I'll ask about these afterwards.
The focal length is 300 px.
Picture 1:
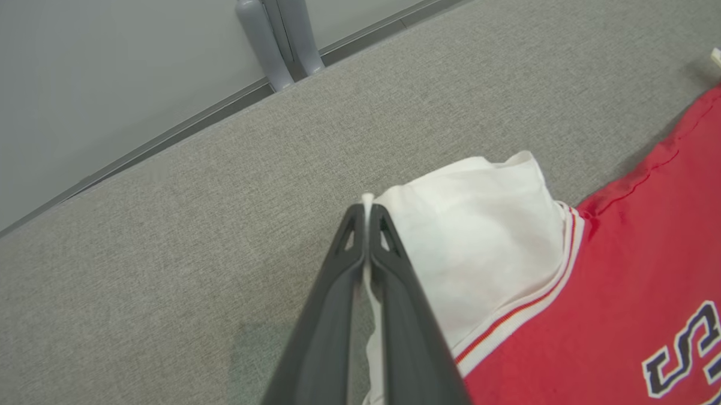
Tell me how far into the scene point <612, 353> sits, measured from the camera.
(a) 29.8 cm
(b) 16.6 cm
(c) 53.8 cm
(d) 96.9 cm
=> b
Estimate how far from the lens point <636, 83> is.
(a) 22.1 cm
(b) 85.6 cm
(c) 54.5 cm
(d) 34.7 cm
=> a
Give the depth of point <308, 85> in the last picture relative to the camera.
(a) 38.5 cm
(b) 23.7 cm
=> b
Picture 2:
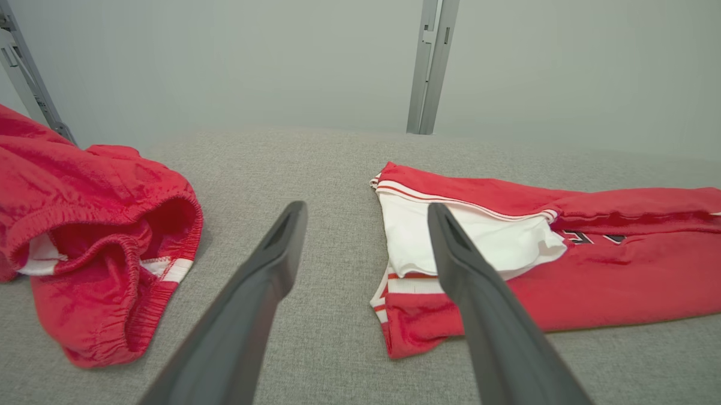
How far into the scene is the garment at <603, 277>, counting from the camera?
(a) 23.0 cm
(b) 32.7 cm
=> a
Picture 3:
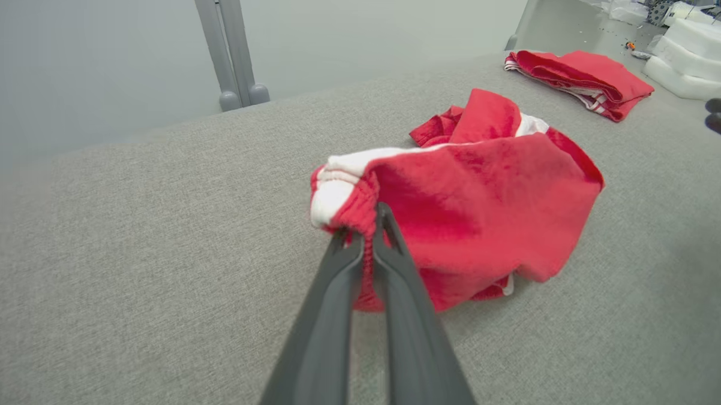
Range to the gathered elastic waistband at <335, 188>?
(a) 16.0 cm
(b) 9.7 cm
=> b
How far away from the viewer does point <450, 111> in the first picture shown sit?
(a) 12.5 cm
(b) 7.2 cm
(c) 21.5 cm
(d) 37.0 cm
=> c
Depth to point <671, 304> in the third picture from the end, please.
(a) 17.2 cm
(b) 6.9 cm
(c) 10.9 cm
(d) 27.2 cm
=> a
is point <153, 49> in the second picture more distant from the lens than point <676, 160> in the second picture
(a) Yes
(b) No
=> a
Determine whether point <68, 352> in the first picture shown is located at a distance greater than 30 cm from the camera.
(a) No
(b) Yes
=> a
